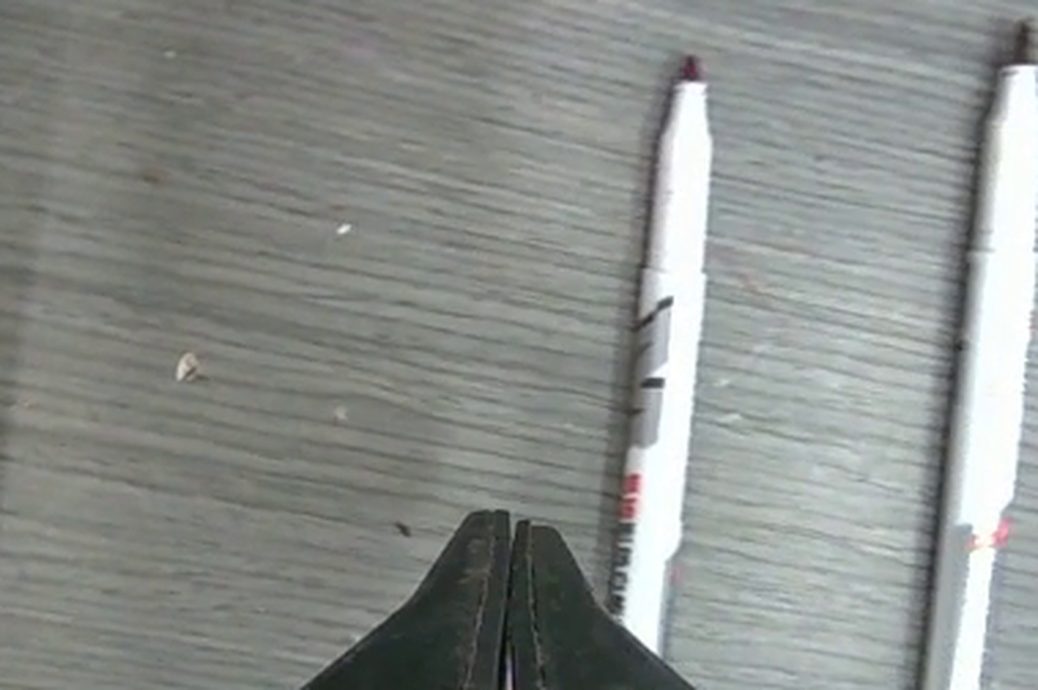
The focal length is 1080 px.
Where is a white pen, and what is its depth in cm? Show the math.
Position in the image: (1003, 239)
Edge pixels: (960, 359), (1026, 366)
Size in pixels = √((1026 − 960)² + (366 − 359)²) = 66 px
Actual size ≈ 1.2 cm
Distance from the camera = focal length × actual size ÷ size in pixels = 1080 × 1.2 ÷ 66 = 19.6 cm
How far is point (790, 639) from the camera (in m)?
0.19
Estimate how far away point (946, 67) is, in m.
0.17
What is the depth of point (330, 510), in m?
0.18
